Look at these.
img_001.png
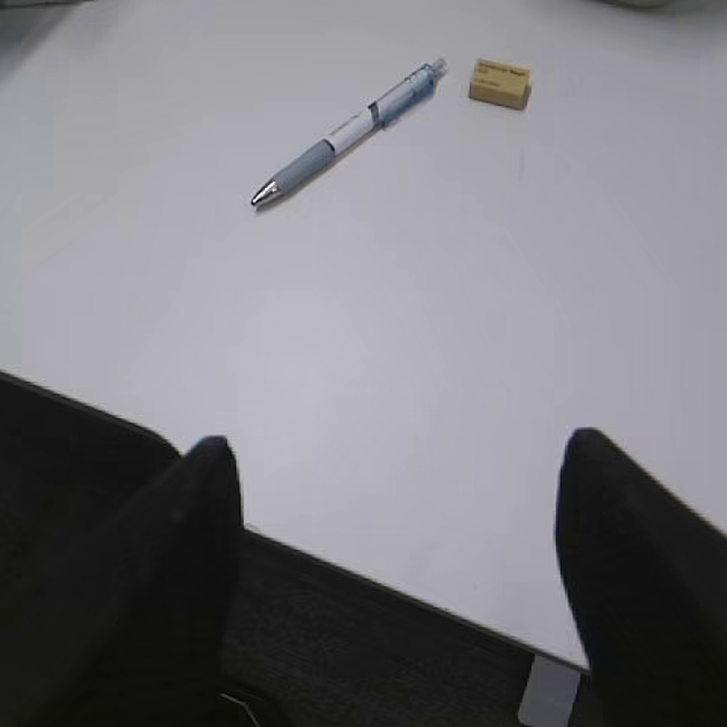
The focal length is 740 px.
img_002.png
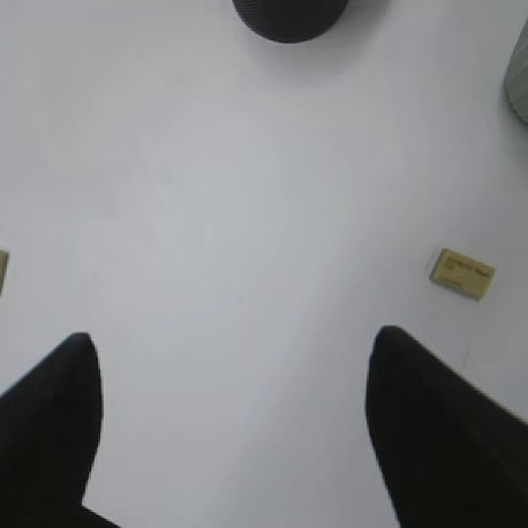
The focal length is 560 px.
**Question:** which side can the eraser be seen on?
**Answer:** right

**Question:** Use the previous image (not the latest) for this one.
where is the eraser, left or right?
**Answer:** right

